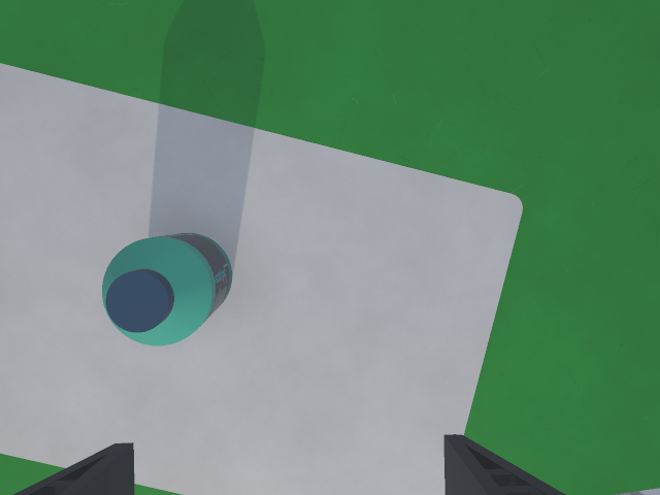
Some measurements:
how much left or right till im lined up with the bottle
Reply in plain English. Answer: It comes to 0.069 metres to the left.
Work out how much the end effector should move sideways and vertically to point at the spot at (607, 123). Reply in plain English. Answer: Approximately 0.208 metres to the right and 0.144 metres up.
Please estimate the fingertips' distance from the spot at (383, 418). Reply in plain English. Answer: roughly 0.293 metres
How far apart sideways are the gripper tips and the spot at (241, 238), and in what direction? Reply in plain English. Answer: Close to 0.049 metres to the left.
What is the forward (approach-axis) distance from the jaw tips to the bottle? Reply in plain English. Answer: About 0.145 metres, forward only.
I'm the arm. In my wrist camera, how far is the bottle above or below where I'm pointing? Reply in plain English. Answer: About 0.037 metres up.
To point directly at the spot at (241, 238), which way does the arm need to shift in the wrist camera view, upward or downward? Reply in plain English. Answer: Go up.
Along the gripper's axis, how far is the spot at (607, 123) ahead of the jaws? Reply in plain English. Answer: That'd be 0.274 metres.
